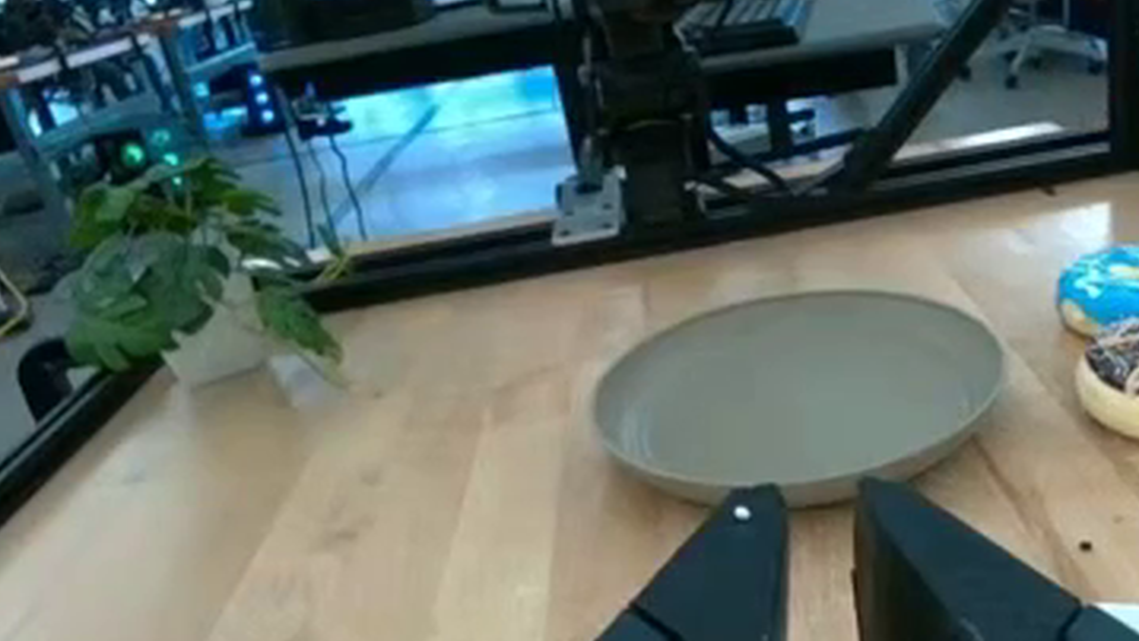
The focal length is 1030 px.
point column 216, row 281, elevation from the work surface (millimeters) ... 72
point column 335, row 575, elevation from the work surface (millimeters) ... 0
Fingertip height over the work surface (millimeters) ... 185
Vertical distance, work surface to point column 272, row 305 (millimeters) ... 56
